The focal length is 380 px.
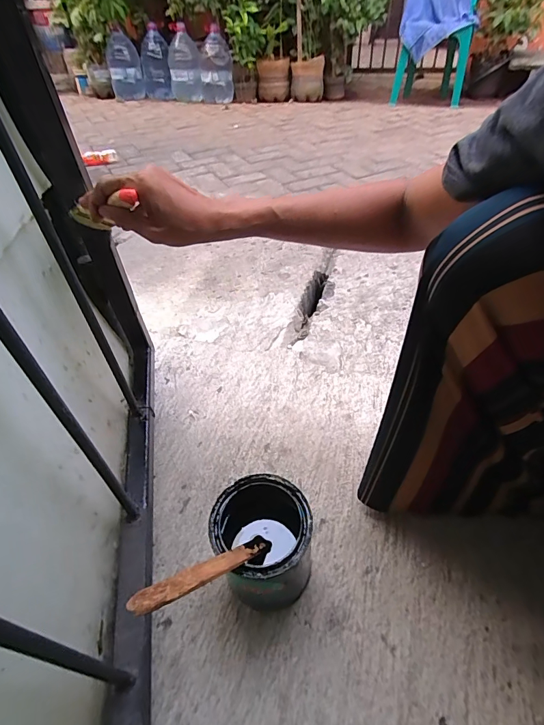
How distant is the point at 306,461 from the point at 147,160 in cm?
215.2

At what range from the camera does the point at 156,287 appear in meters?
0.936

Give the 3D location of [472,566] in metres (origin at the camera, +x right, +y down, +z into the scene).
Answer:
(0.245, 0.249, 0.466)

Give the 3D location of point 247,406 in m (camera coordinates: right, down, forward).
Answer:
(-0.042, 0.076, 0.661)

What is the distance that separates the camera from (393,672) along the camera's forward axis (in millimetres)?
400

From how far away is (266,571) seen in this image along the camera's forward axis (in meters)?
0.356

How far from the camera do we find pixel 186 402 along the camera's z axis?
0.674 m

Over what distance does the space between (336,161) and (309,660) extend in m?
2.063

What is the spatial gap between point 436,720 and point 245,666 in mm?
193

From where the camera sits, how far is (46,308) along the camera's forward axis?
1.416 feet

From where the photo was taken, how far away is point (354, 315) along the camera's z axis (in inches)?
33.02

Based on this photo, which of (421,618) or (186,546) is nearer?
(421,618)

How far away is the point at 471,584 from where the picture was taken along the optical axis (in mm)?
453

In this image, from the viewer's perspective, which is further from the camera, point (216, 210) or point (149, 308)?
point (149, 308)

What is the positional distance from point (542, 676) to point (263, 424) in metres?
0.436

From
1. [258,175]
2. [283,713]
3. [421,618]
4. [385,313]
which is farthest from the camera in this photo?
[258,175]

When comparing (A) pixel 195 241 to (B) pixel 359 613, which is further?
(B) pixel 359 613

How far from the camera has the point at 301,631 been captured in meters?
0.428

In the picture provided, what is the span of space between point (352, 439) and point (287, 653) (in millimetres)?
295

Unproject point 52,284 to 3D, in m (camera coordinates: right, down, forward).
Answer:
(-0.263, -0.094, 0.457)

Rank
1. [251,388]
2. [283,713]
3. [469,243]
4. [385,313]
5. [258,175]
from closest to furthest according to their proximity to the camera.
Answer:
1. [469,243]
2. [283,713]
3. [251,388]
4. [385,313]
5. [258,175]

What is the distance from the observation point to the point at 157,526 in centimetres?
52.2

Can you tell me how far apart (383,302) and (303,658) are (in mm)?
679
